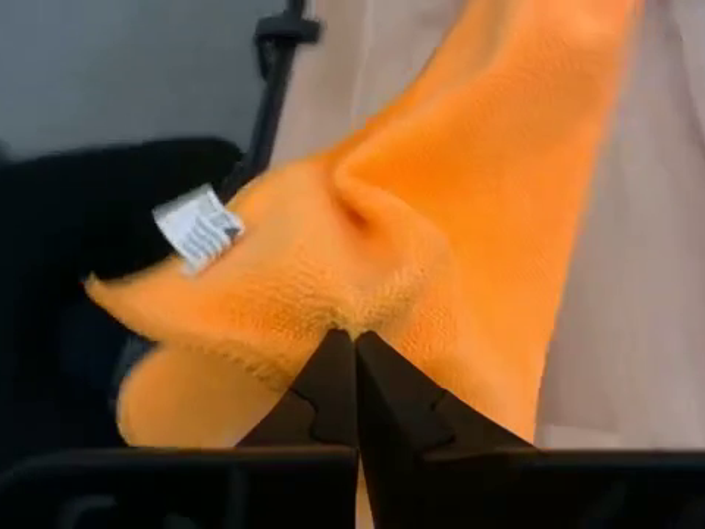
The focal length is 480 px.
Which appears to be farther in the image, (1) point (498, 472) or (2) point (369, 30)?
(2) point (369, 30)

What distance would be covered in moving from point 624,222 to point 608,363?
0.11 m

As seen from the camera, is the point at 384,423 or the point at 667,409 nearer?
the point at 384,423

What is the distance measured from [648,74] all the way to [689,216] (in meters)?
0.14

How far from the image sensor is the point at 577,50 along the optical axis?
0.610 ft

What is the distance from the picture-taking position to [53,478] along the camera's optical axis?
0.03 metres

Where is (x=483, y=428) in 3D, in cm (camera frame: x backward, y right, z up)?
(-6.5, 1.7, -2.2)

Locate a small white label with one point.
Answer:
(199, 225)

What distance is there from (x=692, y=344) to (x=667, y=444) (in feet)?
0.23

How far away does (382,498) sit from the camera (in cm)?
7.9

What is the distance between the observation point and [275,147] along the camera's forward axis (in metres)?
0.38

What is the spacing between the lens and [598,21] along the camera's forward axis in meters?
0.19

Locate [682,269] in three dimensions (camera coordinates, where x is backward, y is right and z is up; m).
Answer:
(-0.339, 0.223, -0.004)

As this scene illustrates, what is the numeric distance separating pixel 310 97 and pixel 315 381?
1.210 feet

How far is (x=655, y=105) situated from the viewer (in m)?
0.41

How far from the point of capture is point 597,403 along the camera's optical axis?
299mm

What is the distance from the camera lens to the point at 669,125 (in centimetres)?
39.6

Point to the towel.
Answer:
[348, 315]

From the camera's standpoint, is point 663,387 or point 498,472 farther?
point 663,387
